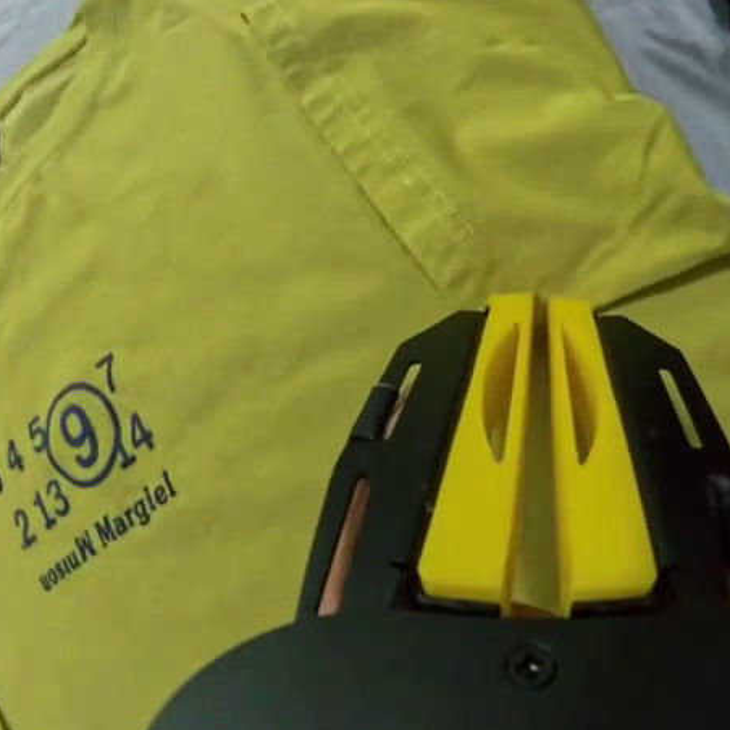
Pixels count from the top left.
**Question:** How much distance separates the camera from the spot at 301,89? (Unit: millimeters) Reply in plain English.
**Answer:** In this image, the depth of the spot at 301,89 is roughly 232 mm.

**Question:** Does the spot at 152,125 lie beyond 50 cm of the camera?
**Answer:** No.

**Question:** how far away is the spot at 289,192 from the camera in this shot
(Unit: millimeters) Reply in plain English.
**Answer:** The spot at 289,192 sits 223 mm from the camera.

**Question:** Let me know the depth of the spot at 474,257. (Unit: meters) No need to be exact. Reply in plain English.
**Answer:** The spot at 474,257 appears at a camera distance of 0.20 m.

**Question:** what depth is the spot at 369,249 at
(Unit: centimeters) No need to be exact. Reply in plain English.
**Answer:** The spot at 369,249 has a depth from the camera of 21 cm.

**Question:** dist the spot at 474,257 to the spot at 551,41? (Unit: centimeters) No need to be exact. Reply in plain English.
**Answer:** The distance of the spot at 474,257 from the spot at 551,41 is about 16 cm.

